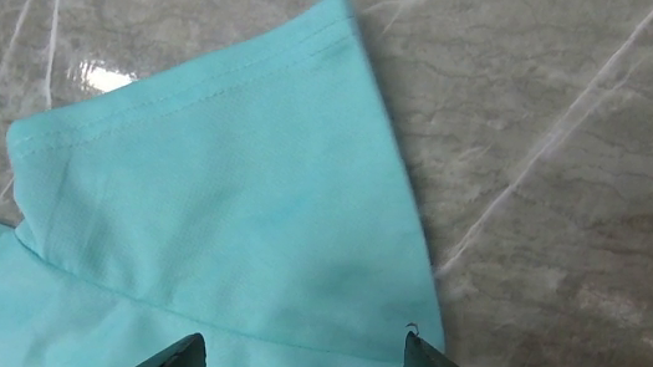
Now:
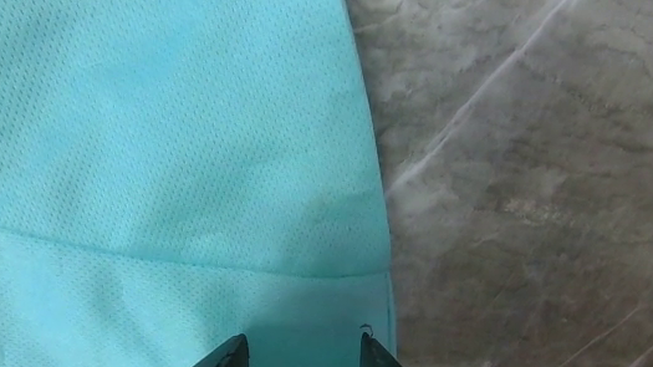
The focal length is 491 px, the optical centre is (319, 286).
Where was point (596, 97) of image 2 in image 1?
[580, 214]
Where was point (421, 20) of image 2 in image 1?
[438, 169]
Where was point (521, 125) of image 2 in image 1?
[522, 236]
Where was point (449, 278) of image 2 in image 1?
[478, 354]
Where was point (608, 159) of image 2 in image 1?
[601, 260]
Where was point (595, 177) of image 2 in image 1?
[591, 274]
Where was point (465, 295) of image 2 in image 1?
out of view
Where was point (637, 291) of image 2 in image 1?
out of view
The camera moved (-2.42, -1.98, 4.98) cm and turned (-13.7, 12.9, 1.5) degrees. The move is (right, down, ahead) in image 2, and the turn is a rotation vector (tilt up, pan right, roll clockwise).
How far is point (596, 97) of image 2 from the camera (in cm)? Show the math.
Same point in image 1: (580, 214)
Lens distortion: small
Without the rotation = (580, 214) rotated by (13.7, -12.9, -1.5) degrees = (459, 94)
Shift in x = 459 − 596 = -137 px
Pixels from centre = 459 − 319 = 140 px
Depth = (focal length × move right − pixels from centre × move ahead) / shift = (491 × (-2.42) − 140 × 4.98) / (-137) = (-1188.22 − 697.2) / (-137) = -1885.42 / (-137) = 13.8 cm
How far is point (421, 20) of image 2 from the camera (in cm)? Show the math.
Same point in image 1: (438, 169)
Lens distortion: small
Without the rotation = (438, 169) rotated by (13.7, -12.9, -1.5) degrees = (325, 38)
Shift in x = 325 − 421 = -96 px
Pixels from centre = 325 − 319 = 6 px
Depth = (focal length × move right − pixels from centre × move ahead) / shift = (491 × (-2.42) − 6 × 4.98) / (-96) = (-1188.22 − 29.88) / (-96) = -1218.1 / (-96) = 12.7 cm
